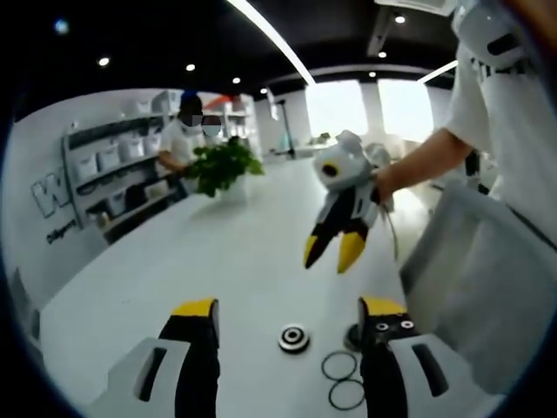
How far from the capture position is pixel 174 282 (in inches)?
14.47

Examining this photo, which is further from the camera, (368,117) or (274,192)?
(368,117)

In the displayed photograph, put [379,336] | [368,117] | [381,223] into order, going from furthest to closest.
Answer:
[368,117] > [381,223] > [379,336]

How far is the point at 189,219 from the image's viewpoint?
760mm

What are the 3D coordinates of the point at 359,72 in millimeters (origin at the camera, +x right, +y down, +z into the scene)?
(2079, -3893, 3690)

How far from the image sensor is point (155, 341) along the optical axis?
0.048 m

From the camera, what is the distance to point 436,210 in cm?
23.2

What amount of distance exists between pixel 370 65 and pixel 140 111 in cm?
464.3

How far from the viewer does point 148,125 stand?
1.892m

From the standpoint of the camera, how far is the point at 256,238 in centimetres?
51.6

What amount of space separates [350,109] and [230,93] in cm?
317.3

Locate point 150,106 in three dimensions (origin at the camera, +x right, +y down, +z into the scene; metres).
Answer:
(-1.864, -1.501, 1.758)

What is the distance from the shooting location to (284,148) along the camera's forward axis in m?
2.111

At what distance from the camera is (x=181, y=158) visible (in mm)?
1245

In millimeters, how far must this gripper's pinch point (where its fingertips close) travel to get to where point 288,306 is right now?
188

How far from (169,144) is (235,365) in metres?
1.508

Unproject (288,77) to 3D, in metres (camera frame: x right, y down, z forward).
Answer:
(0.103, -3.433, 3.727)

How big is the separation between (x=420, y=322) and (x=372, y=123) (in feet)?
17.357

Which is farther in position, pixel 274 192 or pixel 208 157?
pixel 274 192

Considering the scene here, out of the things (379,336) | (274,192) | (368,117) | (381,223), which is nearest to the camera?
(379,336)

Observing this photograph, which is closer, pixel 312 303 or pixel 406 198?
pixel 312 303

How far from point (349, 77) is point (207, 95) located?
3.719 meters

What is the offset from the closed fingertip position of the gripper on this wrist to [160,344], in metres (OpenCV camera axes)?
(-0.053, -0.006, -0.068)

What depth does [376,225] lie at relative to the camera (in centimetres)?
45.6

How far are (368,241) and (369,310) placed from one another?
1.143 ft

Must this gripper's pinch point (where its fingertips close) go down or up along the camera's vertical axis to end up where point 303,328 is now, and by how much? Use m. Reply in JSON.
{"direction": "down", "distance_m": 0.096}

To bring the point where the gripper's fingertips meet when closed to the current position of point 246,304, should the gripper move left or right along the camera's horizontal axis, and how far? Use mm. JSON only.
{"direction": "left", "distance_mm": 70}
